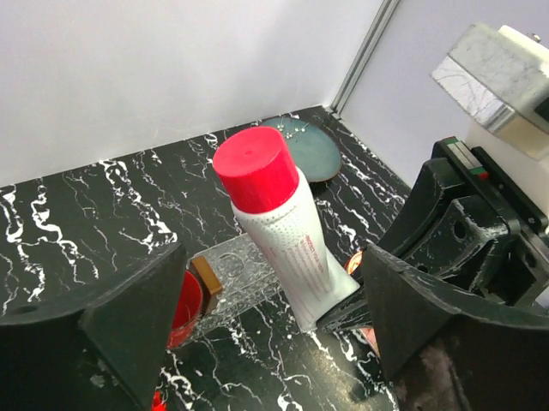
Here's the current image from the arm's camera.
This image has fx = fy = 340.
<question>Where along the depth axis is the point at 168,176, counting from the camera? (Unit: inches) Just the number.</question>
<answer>25.1</answer>
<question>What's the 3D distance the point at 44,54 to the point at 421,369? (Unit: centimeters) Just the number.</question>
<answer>53.1</answer>
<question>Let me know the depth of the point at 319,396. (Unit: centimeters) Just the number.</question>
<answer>47.2</answer>
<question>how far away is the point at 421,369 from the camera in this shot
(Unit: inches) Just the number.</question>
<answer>3.4</answer>
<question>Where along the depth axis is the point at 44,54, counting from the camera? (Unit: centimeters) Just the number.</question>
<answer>42.2</answer>
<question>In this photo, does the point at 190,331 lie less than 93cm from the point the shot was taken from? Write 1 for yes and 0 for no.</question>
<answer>1</answer>
